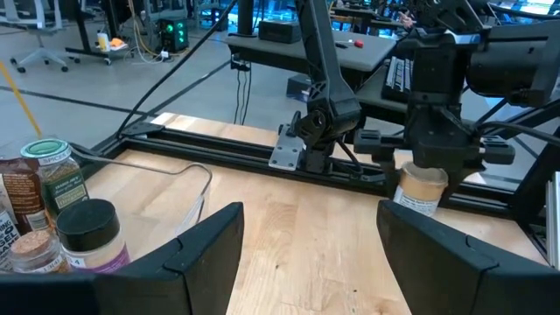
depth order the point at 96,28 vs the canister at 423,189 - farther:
the point at 96,28
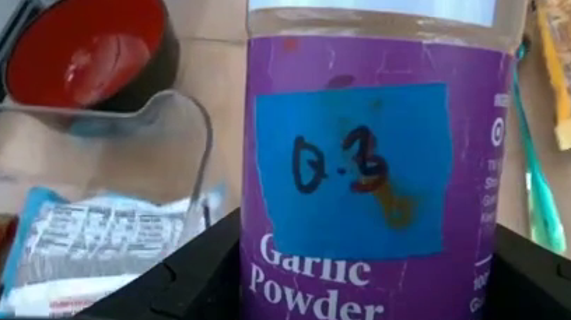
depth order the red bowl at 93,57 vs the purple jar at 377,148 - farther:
the red bowl
